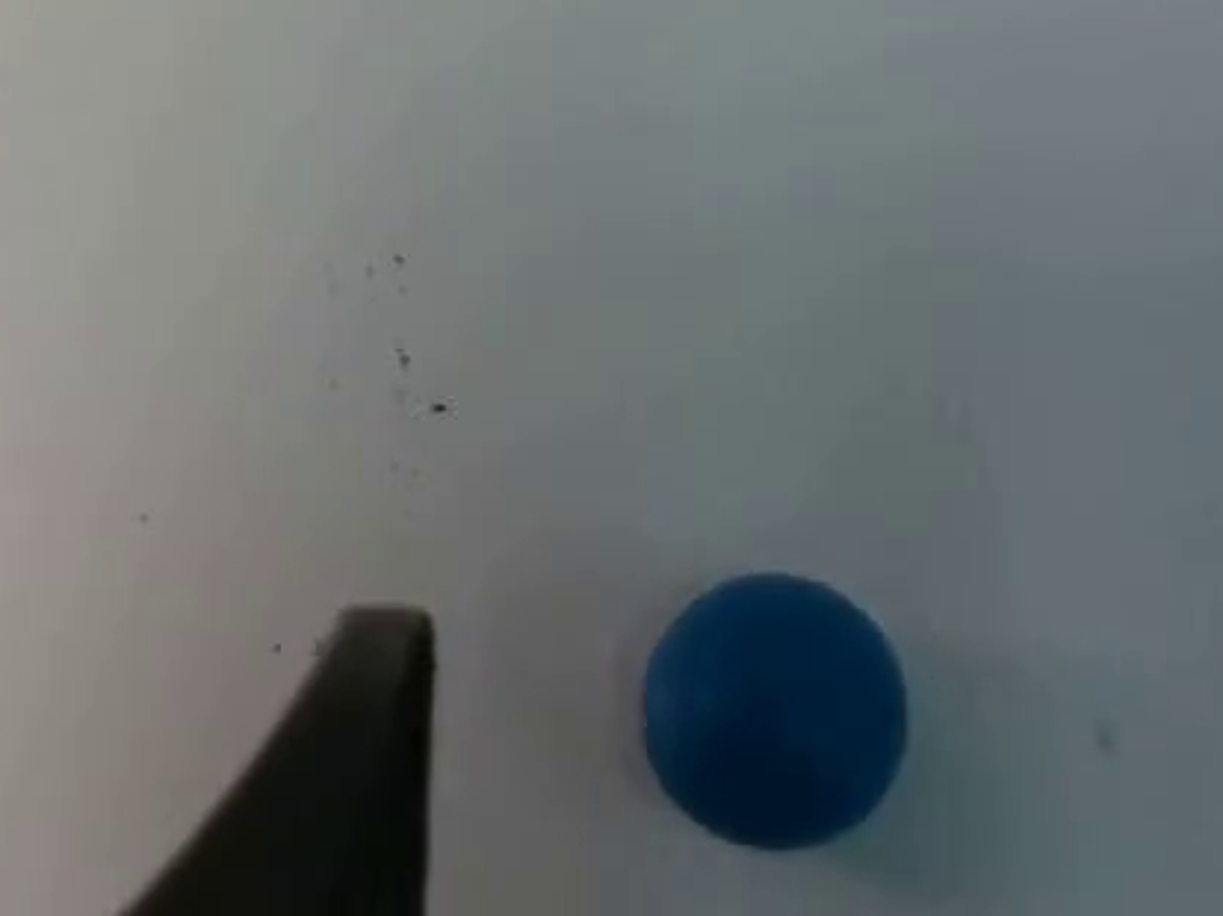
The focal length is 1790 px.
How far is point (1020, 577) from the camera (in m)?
0.33
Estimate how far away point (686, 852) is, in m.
0.31
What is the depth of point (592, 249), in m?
0.35
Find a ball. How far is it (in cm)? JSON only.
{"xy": [775, 710], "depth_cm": 28.5}
